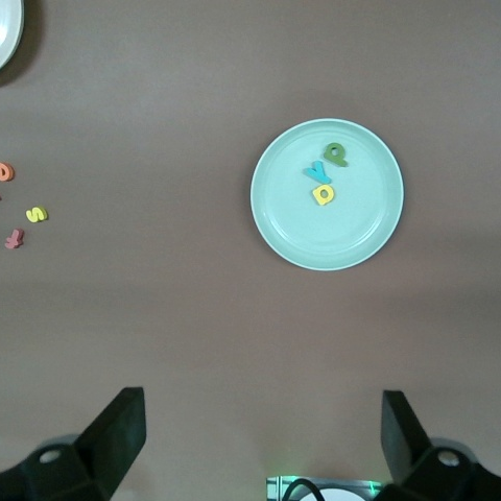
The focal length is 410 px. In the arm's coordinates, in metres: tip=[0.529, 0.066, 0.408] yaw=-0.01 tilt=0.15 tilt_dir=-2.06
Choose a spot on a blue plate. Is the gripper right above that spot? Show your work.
Blue plate: at (323, 224)
Where the gripper would land: (302, 223)
Offset right in the picture: about 0.028 m
Offset up in the picture: about -0.003 m
Picture right, in the arm's axes = (cos(yaw), sin(yaw)) = (cos(-0.01), sin(-0.01)) = (1.000, -0.010)
Picture up, in the arm's axes = (-sin(yaw), cos(yaw)) = (0.010, 1.000)
Move = offset right * picture right + offset up * picture up = 0.028 * (1.000, -0.010) + (-0.003) * (0.010, 1.000) = (0.028, -0.003) m
Target = tip + move = (0.529, 0.066) + (0.028, -0.003) = (0.557, 0.063) m
Length of the move = sqrt(0.028^2 + (-0.003)^2) = 0.028 m
Lined up (within 0.02 m)? 0.028 >= 0.02, so no
